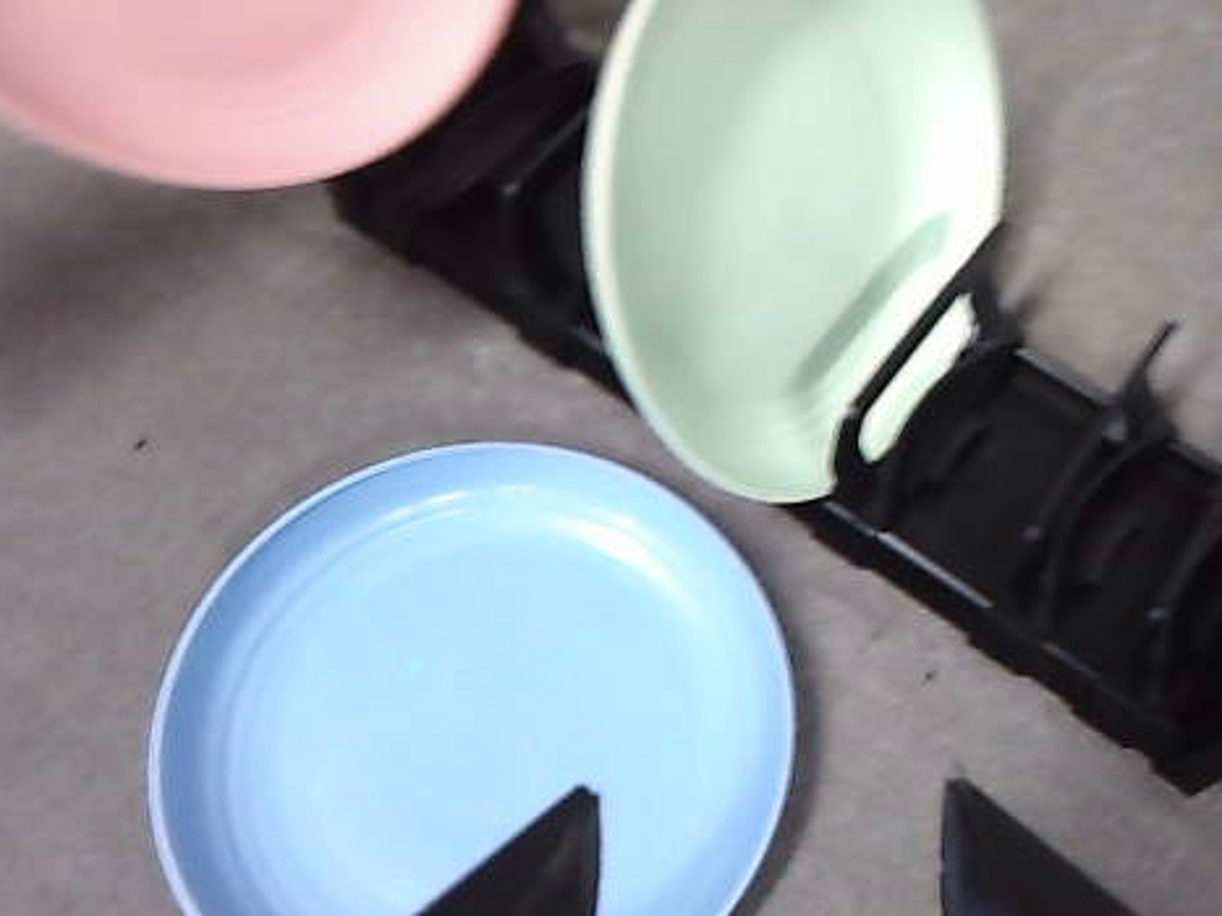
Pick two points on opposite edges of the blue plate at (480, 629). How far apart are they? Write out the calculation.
Physical span ≈ 20.2 cm
Edge pixels: (158, 708), (790, 750)
Span in pixels = sqrt((790 - 158)^2 + (750 - 708)^2) = 633 px
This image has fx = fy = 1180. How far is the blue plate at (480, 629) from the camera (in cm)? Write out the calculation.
Depth = focal length * physical span / span in pixels = 1180 * 20.2 / 633 = 37.7 cm
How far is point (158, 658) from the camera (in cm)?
40.4
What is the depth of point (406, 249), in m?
0.474
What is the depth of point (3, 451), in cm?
43.1
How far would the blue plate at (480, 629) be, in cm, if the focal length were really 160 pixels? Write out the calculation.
Depth = focal length * physical span / span in pixels = 160 * 20.2 / 633 = 5.1 cm
